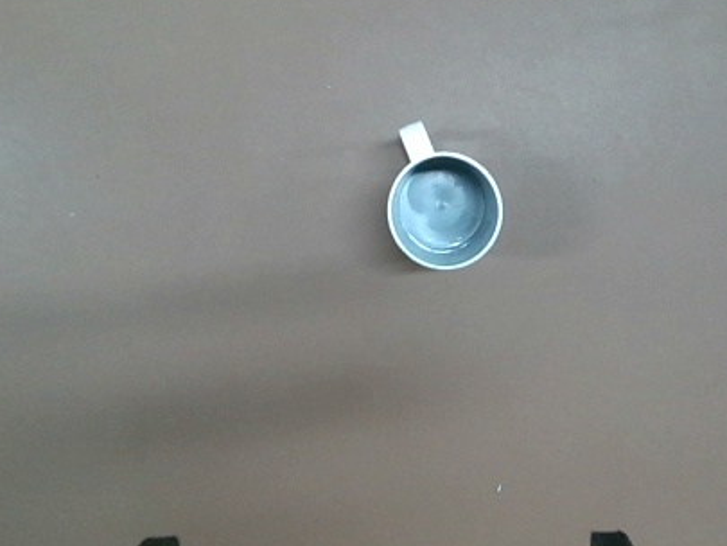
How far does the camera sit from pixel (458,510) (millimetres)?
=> 621 mm
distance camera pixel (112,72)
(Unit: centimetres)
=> 59.4 cm
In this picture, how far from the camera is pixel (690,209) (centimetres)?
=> 56.1 cm
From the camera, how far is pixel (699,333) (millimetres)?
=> 575 mm
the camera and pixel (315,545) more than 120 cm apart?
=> No
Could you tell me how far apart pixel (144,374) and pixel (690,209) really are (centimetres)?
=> 49.3 cm
